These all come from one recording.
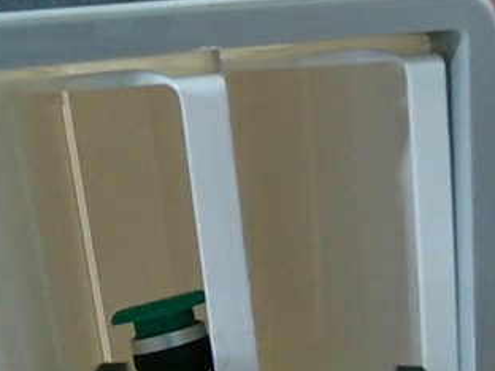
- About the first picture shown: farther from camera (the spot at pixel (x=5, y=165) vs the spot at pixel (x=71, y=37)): the spot at pixel (x=5, y=165)
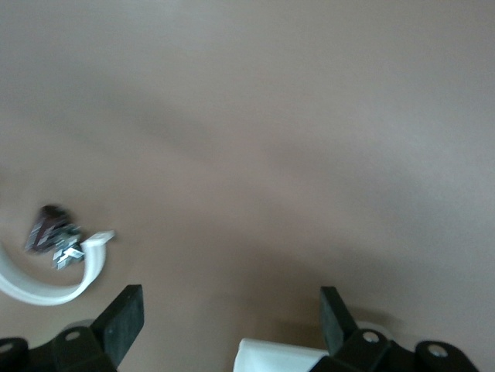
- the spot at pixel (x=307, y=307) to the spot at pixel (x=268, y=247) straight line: 10.5cm
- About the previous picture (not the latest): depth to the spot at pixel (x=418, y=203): 18.7cm
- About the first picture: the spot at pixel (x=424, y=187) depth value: 18.5cm
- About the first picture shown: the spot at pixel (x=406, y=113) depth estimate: 18.1cm
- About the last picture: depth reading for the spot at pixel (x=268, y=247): 38.2cm
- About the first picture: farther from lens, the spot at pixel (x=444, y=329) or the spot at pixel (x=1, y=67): the spot at pixel (x=444, y=329)
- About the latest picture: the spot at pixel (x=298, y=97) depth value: 32.3cm
